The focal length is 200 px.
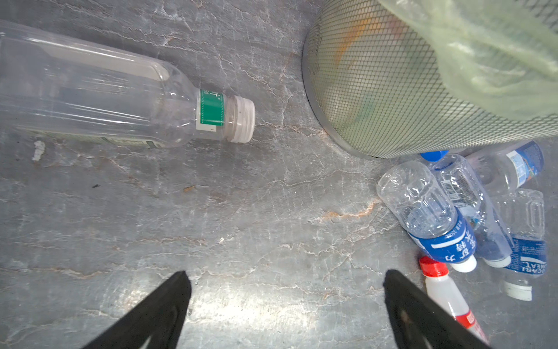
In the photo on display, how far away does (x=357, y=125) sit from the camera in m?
0.212

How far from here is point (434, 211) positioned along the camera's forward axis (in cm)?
23.0

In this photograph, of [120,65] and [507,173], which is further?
[507,173]

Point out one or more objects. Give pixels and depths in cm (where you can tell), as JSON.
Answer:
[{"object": "clear white-capped bottle", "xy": [105, 96]}, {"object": "pale-green bag", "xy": [485, 55], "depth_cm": 9.0}]

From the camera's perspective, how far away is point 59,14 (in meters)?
0.170

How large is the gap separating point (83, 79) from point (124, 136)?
0.038 meters

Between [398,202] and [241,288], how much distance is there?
0.199 meters

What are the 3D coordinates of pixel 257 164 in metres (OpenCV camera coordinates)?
(-0.028, -0.008, 0.219)

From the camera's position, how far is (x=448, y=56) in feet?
0.321

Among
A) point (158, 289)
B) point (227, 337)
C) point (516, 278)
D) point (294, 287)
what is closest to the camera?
point (158, 289)

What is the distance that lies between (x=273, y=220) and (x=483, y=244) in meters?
0.313

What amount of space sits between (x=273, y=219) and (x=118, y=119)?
157 millimetres

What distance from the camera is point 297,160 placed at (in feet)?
0.773

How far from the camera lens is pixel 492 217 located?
0.905 ft

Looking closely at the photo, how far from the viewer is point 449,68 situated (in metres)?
0.099

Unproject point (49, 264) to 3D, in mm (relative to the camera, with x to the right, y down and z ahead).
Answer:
(-182, 67, 153)

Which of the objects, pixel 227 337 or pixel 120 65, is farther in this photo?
pixel 227 337

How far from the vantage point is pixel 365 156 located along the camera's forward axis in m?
0.268
